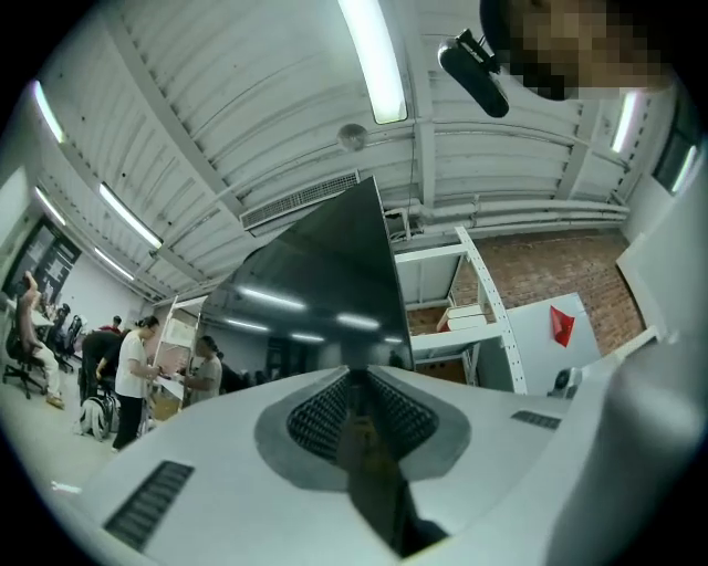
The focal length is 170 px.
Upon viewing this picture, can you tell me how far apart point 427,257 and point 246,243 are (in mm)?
2293

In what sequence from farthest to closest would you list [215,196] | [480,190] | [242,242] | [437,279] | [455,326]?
[242,242], [480,190], [215,196], [437,279], [455,326]

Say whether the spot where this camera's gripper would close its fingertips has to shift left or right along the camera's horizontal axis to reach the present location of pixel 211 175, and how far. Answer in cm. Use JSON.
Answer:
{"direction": "left", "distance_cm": 135.9}

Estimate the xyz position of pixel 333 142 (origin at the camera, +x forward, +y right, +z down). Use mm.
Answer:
(1125, -166, -1152)

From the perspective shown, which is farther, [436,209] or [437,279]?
[436,209]

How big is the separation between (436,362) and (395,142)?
1737mm

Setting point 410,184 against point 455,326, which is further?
point 410,184

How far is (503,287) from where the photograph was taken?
1182 mm

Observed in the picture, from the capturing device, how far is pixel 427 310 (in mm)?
1274

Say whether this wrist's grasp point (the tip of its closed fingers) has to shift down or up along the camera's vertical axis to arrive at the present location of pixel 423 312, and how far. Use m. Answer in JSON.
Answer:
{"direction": "down", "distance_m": 0.185}

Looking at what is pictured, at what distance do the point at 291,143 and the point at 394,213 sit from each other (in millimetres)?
1065

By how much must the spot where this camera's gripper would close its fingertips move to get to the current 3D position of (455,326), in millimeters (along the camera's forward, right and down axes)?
(468, 383, 117)

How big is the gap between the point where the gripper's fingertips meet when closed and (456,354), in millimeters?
1203

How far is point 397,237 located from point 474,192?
985 millimetres

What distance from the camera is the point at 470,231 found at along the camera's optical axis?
1.34m

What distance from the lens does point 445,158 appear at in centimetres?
118.4

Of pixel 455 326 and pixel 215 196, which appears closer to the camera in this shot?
pixel 455 326

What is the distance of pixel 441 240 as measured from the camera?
145.2cm

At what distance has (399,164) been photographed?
1271 mm

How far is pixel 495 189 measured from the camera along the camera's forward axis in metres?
1.35

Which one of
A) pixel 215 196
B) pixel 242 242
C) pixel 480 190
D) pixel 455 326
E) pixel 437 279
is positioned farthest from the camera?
pixel 242 242

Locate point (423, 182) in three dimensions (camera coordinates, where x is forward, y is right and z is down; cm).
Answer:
(122.6, 58.1, -84.0)

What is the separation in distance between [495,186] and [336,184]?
1.65 metres

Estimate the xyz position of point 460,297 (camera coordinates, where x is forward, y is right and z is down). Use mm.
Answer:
(1243, 882, 126)

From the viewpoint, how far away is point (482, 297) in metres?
0.64

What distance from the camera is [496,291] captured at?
57.6 centimetres

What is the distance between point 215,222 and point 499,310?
9.061ft
